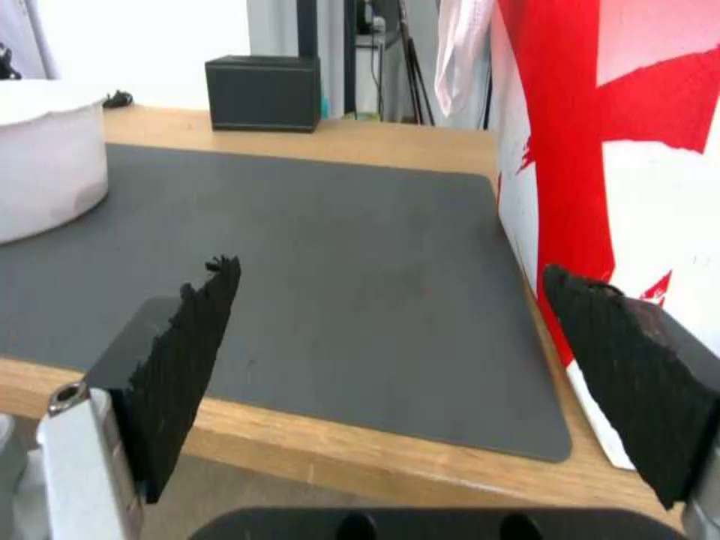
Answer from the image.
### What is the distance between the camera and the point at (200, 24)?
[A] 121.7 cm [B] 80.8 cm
[B] 80.8 cm

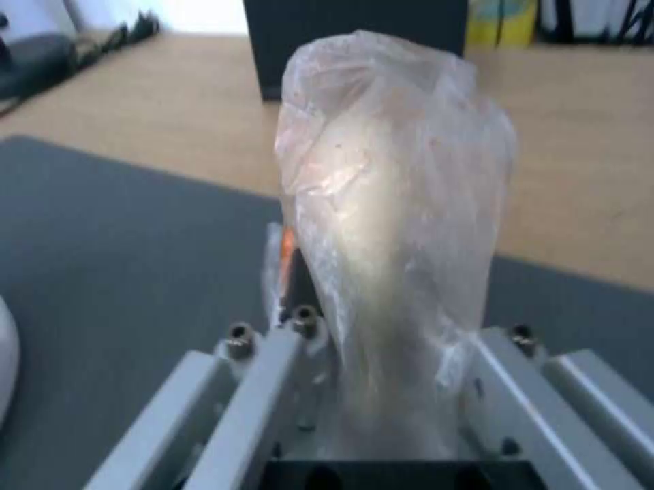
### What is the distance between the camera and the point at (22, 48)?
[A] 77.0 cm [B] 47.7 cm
[B] 47.7 cm

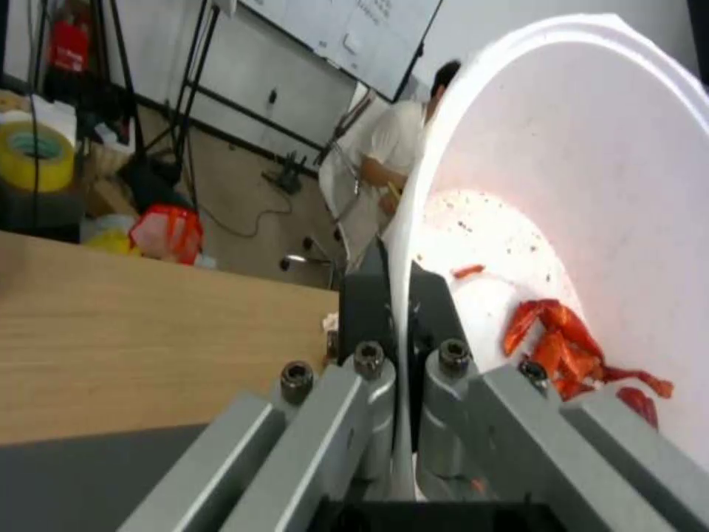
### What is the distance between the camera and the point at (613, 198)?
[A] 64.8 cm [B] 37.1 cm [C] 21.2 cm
[C] 21.2 cm

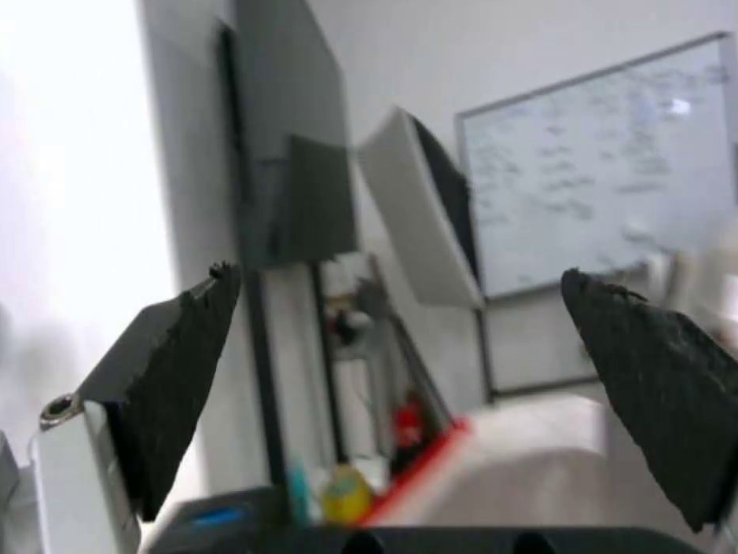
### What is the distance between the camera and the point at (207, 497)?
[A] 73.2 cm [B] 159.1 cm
[A] 73.2 cm

